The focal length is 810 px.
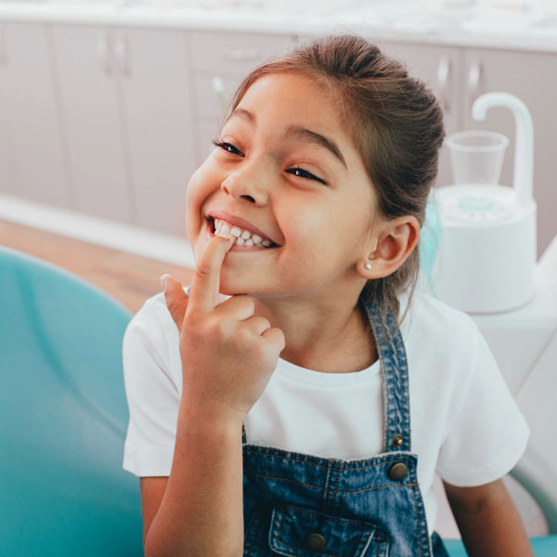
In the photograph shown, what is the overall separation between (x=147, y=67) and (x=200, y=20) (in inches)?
13.7

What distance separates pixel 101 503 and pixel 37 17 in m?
2.94

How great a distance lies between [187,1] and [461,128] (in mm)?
1409

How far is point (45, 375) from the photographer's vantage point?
1.06m

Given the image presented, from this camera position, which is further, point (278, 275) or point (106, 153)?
point (106, 153)

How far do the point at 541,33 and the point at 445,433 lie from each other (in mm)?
1714

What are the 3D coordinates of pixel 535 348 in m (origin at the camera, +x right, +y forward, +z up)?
(0.43, 1.36, -0.12)

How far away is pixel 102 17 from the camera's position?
3.22 metres

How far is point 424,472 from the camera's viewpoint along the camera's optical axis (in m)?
1.01

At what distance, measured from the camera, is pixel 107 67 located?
131 inches

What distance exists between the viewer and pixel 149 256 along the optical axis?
11.3 ft

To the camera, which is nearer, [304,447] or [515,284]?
[304,447]

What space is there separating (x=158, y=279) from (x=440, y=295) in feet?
6.40

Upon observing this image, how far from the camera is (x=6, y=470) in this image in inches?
36.8

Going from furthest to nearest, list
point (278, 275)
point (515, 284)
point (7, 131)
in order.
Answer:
point (7, 131), point (515, 284), point (278, 275)

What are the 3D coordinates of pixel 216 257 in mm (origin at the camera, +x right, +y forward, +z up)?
(-61, 805, 21)

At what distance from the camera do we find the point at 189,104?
125 inches

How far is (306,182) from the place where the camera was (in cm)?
84

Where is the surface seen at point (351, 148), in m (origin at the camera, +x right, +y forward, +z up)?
(0.08, 0.86, 0.14)

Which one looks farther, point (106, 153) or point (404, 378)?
point (106, 153)

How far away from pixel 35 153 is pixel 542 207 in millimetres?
2398

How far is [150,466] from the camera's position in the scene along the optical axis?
3.06 feet

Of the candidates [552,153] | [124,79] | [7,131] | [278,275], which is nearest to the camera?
[278,275]
